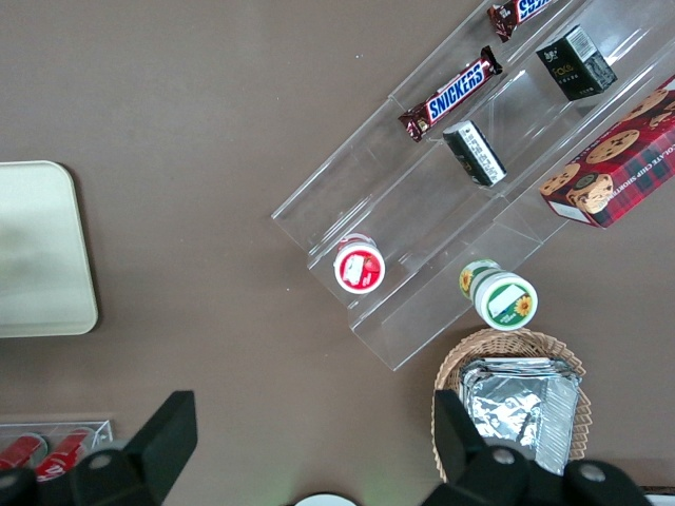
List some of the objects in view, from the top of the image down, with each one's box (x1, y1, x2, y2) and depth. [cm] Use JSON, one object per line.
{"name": "clear plastic tray", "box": [273, 0, 675, 369], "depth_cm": 59.9}
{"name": "chocolate candy bar", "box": [398, 46, 502, 142], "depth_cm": 48.6}
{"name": "chocolate candy bar", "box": [443, 121, 506, 187], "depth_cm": 40.3}
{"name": "white red round container", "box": [334, 233, 385, 294], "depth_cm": 40.7}
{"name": "white green round container", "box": [460, 259, 538, 331], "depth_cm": 36.8}
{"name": "woven wicker basket", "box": [431, 329, 592, 482], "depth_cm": 61.7}
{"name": "silver foil package", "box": [460, 358, 581, 474], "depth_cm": 58.7}

